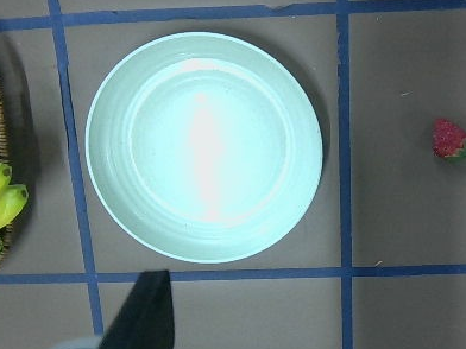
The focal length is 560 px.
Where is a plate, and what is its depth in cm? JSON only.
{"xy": [206, 146], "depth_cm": 47.7}
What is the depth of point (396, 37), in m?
0.458
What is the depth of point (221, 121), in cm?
47.1
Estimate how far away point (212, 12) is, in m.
0.457
